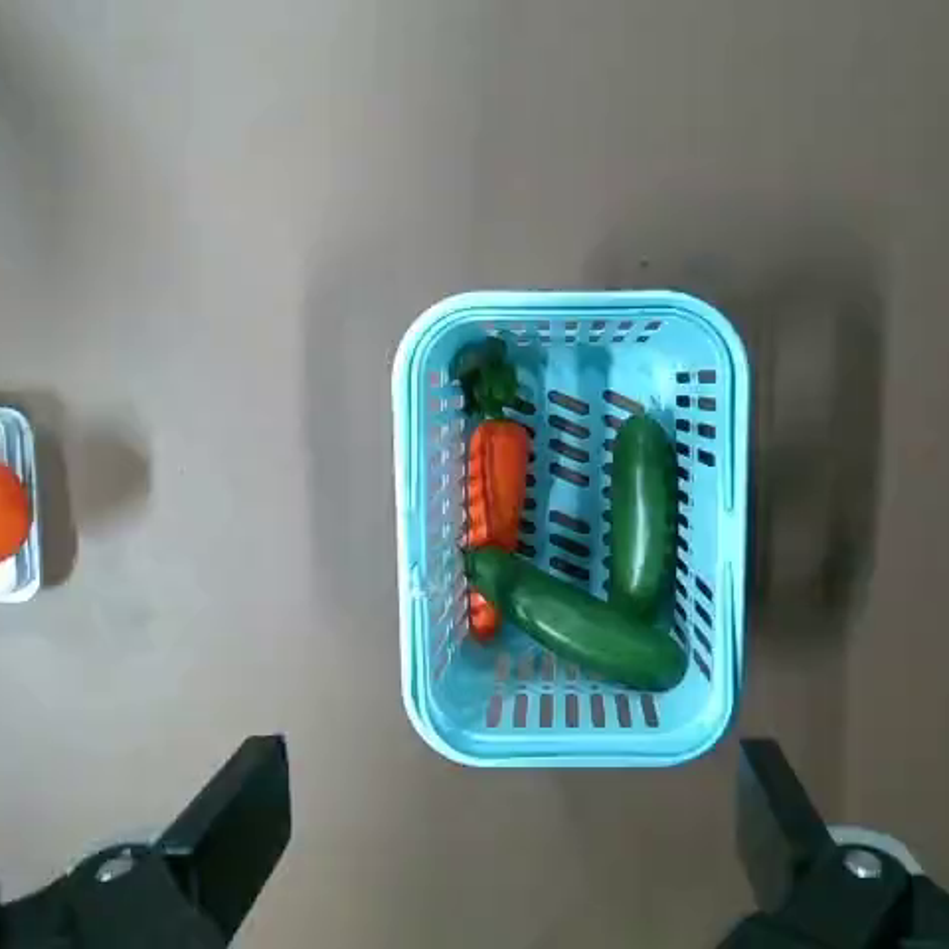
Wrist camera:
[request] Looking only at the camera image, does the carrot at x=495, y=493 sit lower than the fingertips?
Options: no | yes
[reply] no
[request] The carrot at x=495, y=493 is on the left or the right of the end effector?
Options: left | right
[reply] left
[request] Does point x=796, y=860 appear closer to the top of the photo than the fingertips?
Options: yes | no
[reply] no
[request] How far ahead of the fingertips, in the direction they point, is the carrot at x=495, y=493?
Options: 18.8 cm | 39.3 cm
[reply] 39.3 cm
